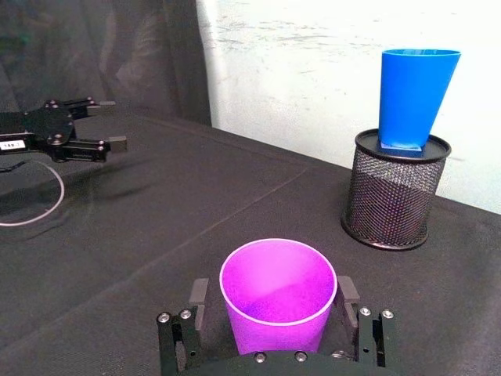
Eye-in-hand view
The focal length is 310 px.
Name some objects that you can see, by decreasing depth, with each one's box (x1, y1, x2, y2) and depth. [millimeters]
1. black mesh pen holder: [341, 129, 451, 251]; 279 mm
2. blue plastic cup: [379, 49, 460, 149]; 255 mm

